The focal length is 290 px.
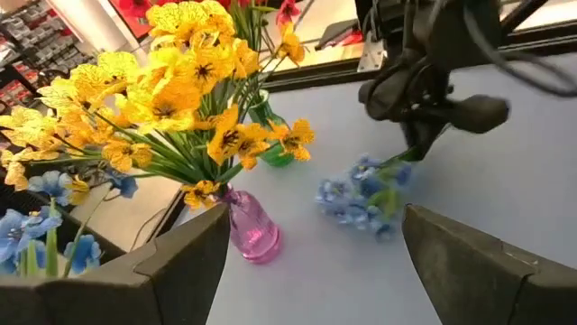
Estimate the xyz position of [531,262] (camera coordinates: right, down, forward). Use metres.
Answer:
(0.053, 0.021, 0.063)

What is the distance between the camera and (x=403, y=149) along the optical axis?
465mm

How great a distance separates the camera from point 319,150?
53.1cm

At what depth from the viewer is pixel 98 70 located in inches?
5.80

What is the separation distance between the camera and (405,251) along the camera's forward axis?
14.00 inches

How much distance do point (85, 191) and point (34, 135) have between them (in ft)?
0.218

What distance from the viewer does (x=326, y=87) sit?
26.05 inches

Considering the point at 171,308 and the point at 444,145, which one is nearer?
the point at 171,308

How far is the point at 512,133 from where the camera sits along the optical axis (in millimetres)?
416

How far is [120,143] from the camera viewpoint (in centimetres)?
24.0

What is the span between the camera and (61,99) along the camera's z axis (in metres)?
0.159

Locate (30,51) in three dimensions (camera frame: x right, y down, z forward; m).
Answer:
(-2.271, -0.986, 2.518)

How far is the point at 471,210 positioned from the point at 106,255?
138.2 centimetres

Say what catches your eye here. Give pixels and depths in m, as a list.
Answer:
- pink vase (252, 229): 0.377 m

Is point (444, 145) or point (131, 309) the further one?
point (444, 145)

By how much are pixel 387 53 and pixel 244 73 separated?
0.467m

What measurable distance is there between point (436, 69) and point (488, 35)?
0.072m

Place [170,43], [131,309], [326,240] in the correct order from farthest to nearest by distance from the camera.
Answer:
[326,240]
[170,43]
[131,309]
